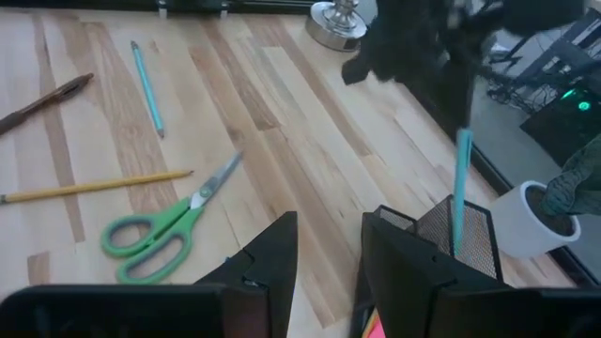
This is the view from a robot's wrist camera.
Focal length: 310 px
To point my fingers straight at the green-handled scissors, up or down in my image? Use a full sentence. From the wrist cam's viewpoint, getting the tool on the green-handled scissors means going down.
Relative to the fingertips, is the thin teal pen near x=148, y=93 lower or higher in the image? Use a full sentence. The thin teal pen near x=148, y=93 is higher in the image.
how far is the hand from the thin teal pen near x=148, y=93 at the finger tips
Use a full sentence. From the end effector fingertips to the thin teal pen near x=148, y=93 it is 15.2 inches.
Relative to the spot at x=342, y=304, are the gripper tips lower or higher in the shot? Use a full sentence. The gripper tips are higher in the shot.
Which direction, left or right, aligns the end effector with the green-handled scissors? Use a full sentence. The green-handled scissors lies to the gripper's left.
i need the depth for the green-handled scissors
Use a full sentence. From the lens, the green-handled scissors is about 12.4 inches away.
